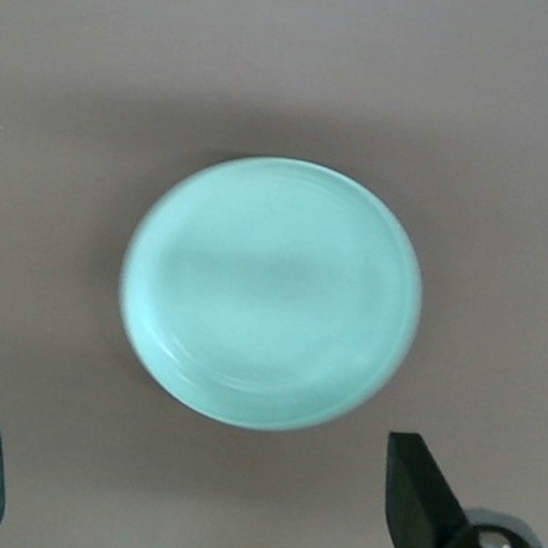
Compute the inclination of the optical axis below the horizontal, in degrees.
68 deg
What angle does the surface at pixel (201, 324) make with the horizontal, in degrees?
4 deg
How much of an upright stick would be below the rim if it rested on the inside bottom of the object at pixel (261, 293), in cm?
2 cm
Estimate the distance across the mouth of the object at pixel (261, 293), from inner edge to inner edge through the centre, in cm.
19 cm
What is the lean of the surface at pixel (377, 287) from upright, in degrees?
70 deg
